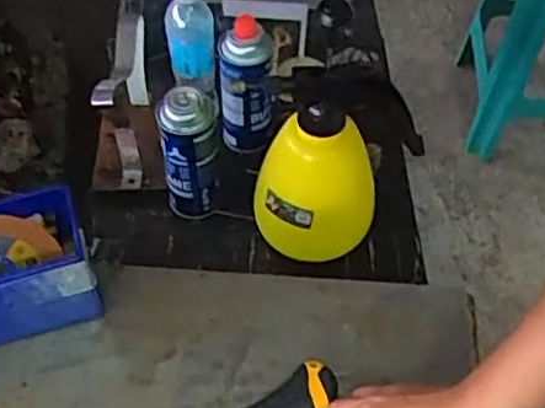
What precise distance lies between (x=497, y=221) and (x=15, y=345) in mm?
1258

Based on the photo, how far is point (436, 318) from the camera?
26.09 inches

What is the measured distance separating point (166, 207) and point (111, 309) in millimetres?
301

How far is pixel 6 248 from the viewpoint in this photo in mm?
581

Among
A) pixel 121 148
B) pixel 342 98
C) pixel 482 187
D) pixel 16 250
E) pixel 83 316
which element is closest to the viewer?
pixel 16 250

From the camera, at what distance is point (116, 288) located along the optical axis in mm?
674

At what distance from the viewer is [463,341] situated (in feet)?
2.133

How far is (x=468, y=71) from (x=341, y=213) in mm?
1271

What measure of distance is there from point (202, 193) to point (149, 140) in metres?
0.146

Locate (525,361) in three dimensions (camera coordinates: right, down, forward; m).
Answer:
(0.154, 0.097, 0.454)

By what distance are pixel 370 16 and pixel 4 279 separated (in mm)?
802

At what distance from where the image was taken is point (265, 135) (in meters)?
0.999

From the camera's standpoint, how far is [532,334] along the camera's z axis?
1.490 ft

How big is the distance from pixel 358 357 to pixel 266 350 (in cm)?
8.0

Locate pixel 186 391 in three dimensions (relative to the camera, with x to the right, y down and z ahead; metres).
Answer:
(-0.073, 0.160, 0.620)

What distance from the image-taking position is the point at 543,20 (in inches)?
60.43

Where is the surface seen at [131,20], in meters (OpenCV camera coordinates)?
(-0.178, -0.231, 0.931)

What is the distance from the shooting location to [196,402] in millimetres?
614

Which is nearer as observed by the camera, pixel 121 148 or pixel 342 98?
pixel 342 98

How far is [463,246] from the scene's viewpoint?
1.630 metres

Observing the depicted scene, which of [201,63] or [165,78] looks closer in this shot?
[201,63]

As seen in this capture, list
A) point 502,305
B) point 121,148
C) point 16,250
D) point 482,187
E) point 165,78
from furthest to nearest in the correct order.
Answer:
1. point 482,187
2. point 502,305
3. point 165,78
4. point 121,148
5. point 16,250

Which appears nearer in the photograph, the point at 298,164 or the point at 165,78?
the point at 298,164
